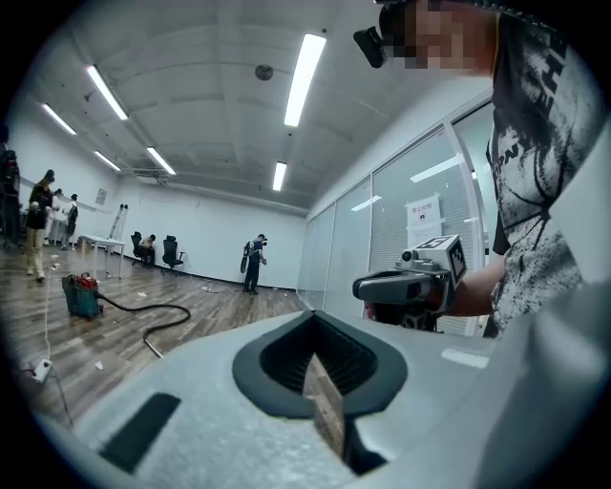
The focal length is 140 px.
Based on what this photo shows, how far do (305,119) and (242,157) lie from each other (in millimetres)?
2198

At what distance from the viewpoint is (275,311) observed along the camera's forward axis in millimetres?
2698

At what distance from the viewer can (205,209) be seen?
410.7 cm

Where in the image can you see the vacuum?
(82, 295)

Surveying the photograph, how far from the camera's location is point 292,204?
4.720 m

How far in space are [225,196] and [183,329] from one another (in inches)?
154.81

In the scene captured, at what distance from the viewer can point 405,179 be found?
1.244m

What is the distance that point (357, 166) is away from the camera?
2171mm

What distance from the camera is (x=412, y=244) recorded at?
110.6 centimetres

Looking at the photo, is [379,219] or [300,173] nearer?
[379,219]

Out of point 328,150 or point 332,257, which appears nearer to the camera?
point 332,257

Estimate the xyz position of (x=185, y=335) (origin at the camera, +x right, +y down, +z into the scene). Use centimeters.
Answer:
(-141.1, 105.7, 119.3)

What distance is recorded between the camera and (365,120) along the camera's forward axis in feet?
6.649

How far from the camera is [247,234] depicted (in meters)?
4.449

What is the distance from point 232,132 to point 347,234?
3.414 m

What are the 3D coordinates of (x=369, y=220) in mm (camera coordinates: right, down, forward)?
(772, -298, 1747)

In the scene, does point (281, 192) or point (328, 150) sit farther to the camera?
point (281, 192)

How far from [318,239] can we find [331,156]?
2.023m
